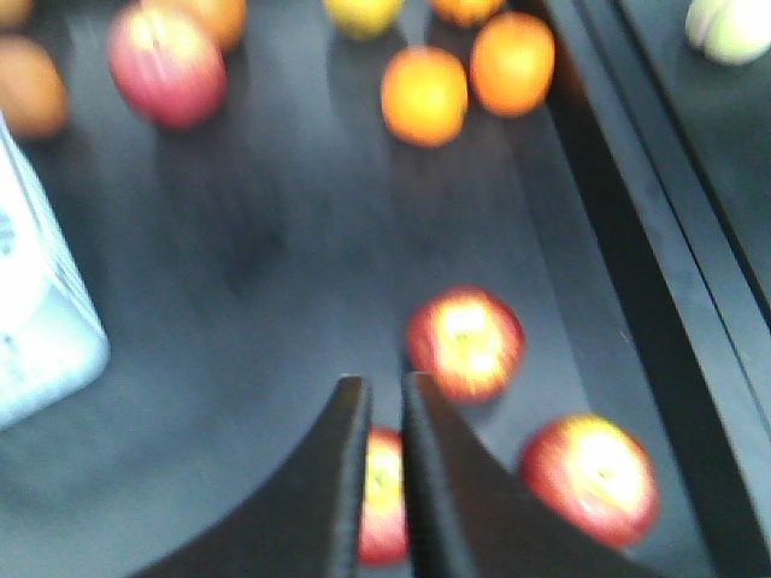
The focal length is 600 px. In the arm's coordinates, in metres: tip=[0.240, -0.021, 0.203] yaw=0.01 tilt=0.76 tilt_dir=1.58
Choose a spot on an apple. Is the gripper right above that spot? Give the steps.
Apple: pixel (464, 336)
Spot straight below the gripper: (385, 418)
Gap right in the image ≈ 0.055 m
Gap up in the image ≈ 0.086 m
Image right, in the arm's axes = (cos(yaw), sin(yaw)) = (cos(0.01), sin(0.01)) = (1.000, 0.010)
Image up, in the arm's axes = (-sin(yaw), cos(yaw)) = (-0.010, 1.000)
Move = gap right × image right + gap up × image up = 0.055 × (1.000, 0.010) + 0.086 × (-0.010, 1.000) = (0.054, 0.087) m
Goal = tip + move = (0.240, -0.021) + (0.054, 0.087) = (0.294, 0.066) m
Distance to move = √(0.054² + 0.087²) = 0.102 m
Lined up (within 0.02 m)? 0.102 ≥ 0.02, so no
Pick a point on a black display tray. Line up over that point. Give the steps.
Black display tray: pixel (260, 249)
Spot straight below the gripper: (385, 418)
Gap right in the image ≈ -0.094 m
Gap up in the image ≈ 0.184 m
Image right, in the arm's axes = (cos(yaw), sin(yaw)) = (cos(0.01), sin(0.01)) = (1.000, 0.010)
Image up, in the arm's axes = (-sin(yaw), cos(yaw)) = (-0.010, 1.000)
Move = gap right × image right + gap up × image up = -0.094 × (1.000, 0.010) + 0.184 × (-0.010, 1.000) = (-0.096, 0.183) m
Goal = tip + move = (0.240, -0.021) + (-0.096, 0.183) = (0.144, 0.162) m
Distance to move = √((-0.096)² + 0.183²) = 0.207 m
Lined up to begin with (within 0.02 m)? 0.207 ≥ 0.02, so no
